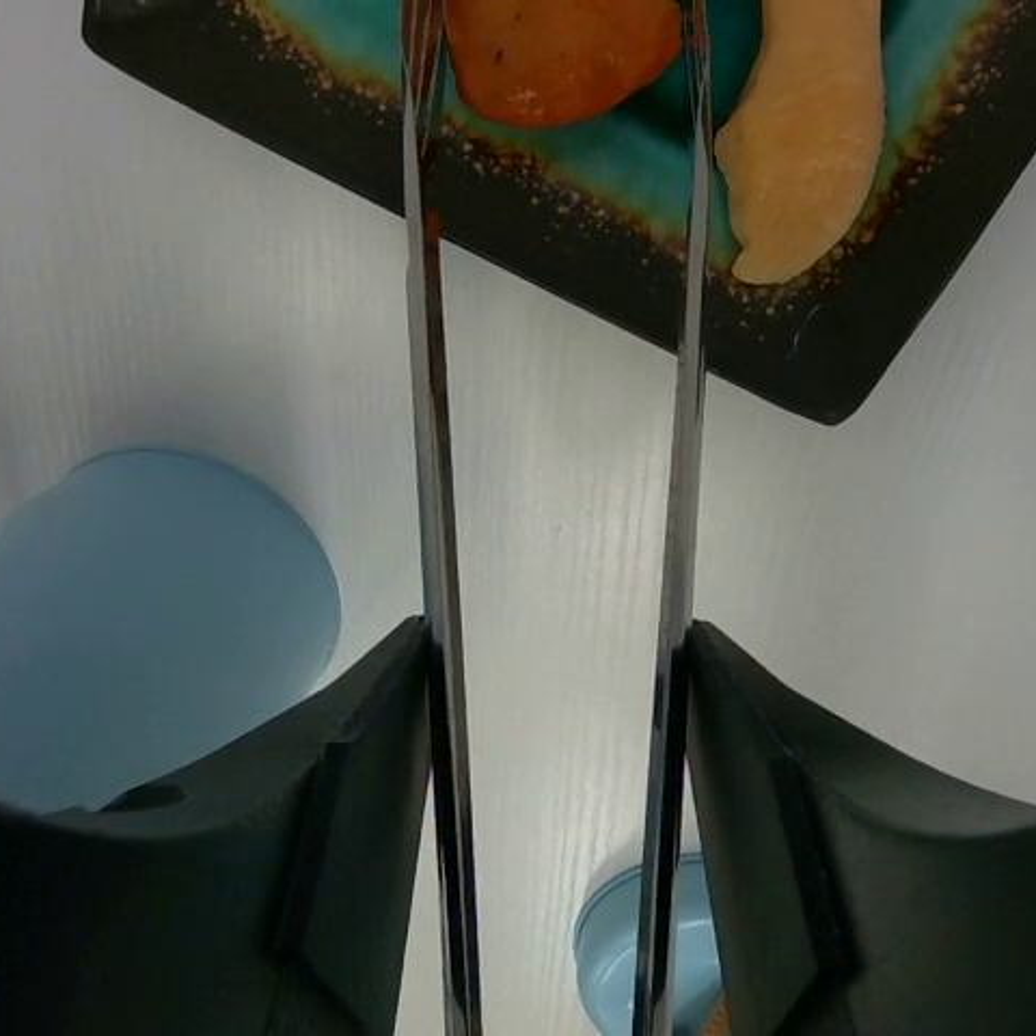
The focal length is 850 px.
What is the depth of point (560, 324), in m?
0.234
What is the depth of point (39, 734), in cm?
16.3
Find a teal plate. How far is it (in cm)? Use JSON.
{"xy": [575, 206], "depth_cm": 20.4}
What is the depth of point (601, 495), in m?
0.257
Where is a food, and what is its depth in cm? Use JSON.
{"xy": [538, 63], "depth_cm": 17.7}
